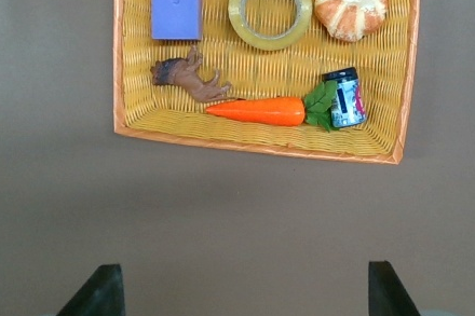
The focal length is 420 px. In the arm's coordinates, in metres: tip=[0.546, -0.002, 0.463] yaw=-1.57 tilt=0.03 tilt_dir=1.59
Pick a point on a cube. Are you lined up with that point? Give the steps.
Cube: pixel (177, 8)
Going straight down, the gripper lands at: (272, 123)
Gap right in the picture ≈ -0.121 m
Gap up in the picture ≈ 0.157 m
Picture right, in the arm's axes = (cos(yaw), sin(yaw)) = (cos(-1.57), sin(-1.57)) = (0.001, -1.000)
Picture up, in the arm's axes = (-sin(yaw), cos(yaw)) = (1.000, 0.001)
Move = gap right · picture right + gap up · picture up = -0.121 · (0.001, -1.000) + 0.157 · (1.000, 0.001) = (0.157, 0.121) m
Target = tip + move = (0.546, -0.002) + (0.157, 0.121) = (0.703, 0.119) m
Length of the move = √(0.157² + 0.121²) = 0.198 m
Lined up (within 0.02 m)? 0.198 ≥ 0.02, so no
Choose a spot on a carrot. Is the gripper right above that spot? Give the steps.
Carrot: pixel (275, 110)
Going straight down, the gripper lands at: (272, 123)
Gap right in the picture ≈ 0.004 m
Gap up in the picture ≈ 0.020 m
Picture right, in the arm's axes = (cos(yaw), sin(yaw)) = (cos(-1.57), sin(-1.57)) = (0.001, -1.000)
Picture up, in the arm's axes = (-sin(yaw), cos(yaw)) = (1.000, 0.001)
Move = gap right · picture right + gap up · picture up = 0.004 · (0.001, -1.000) + 0.020 · (1.000, 0.001) = (0.020, -0.004) m
Target = tip + move = (0.546, -0.002) + (0.020, -0.004) = (0.566, -0.006) m
Length of the move = √(0.020² + (-0.004)²) = 0.02040 m
Lined up (within 0.02 m)? 0.02040 ≥ 0.02, so no
